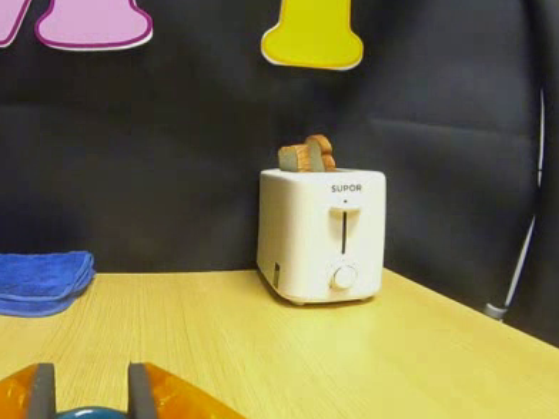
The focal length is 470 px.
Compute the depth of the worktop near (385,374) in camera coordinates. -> It's roughly 366 mm from the lens.
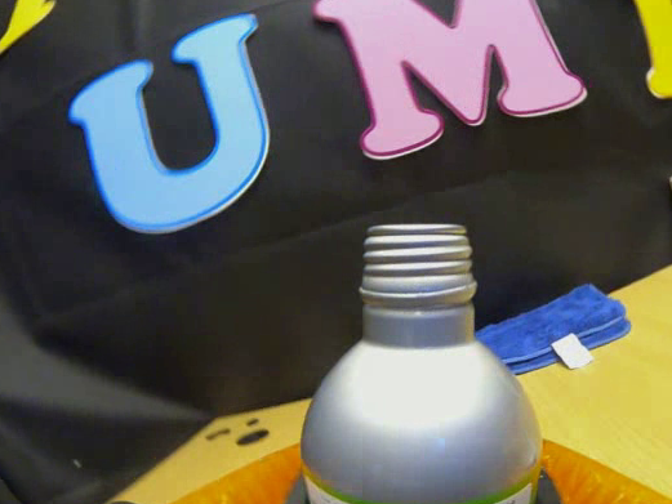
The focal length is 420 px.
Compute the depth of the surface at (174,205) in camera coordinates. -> It's roughly 528 mm from the lens.
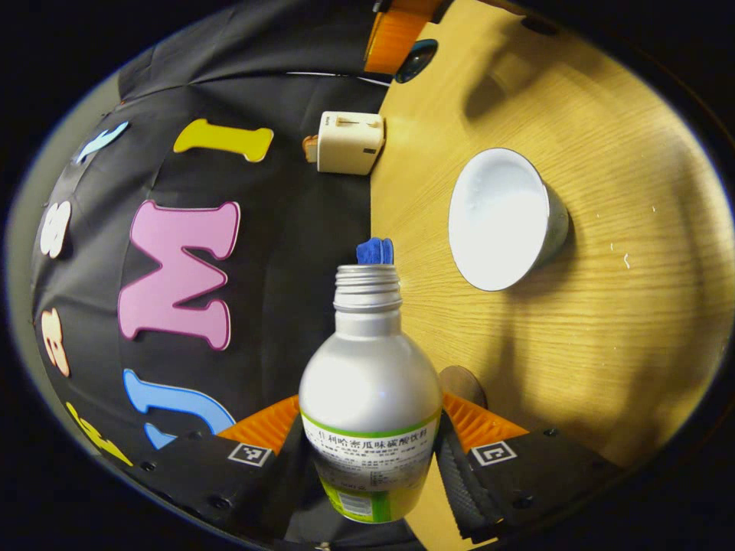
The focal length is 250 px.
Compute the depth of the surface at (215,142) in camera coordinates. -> It's roughly 457 mm from the lens.
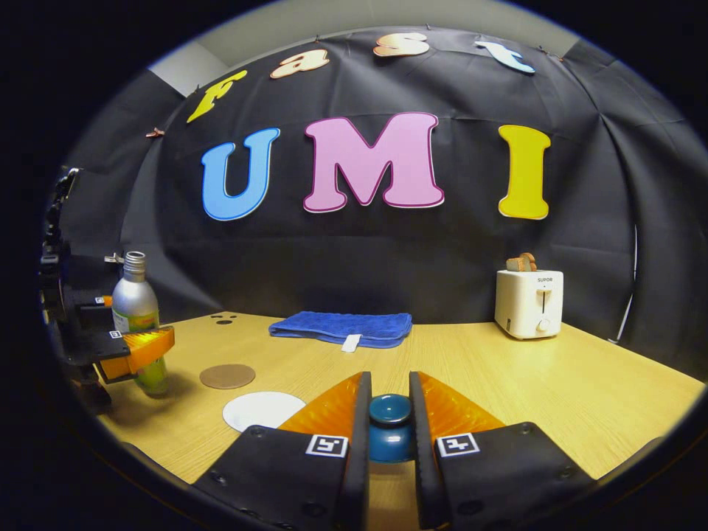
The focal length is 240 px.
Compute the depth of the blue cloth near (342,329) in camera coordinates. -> It's roughly 580 mm from the lens.
